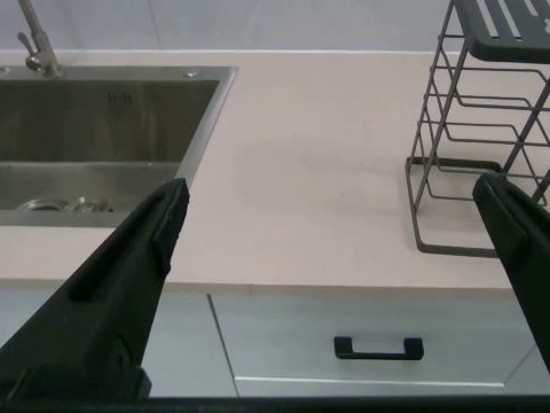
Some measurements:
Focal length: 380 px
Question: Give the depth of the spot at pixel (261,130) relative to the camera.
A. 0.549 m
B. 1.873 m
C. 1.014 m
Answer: A.

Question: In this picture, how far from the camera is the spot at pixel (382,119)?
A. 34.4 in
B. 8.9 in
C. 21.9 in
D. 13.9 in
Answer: C.

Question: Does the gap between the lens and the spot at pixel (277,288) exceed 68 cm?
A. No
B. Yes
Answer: A.

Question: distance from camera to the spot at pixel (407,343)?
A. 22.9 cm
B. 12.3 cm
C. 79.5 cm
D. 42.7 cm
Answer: D.

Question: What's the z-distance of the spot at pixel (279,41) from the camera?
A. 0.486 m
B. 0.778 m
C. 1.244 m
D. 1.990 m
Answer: B.

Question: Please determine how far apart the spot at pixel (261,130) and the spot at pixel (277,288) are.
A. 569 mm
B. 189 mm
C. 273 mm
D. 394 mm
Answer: C.

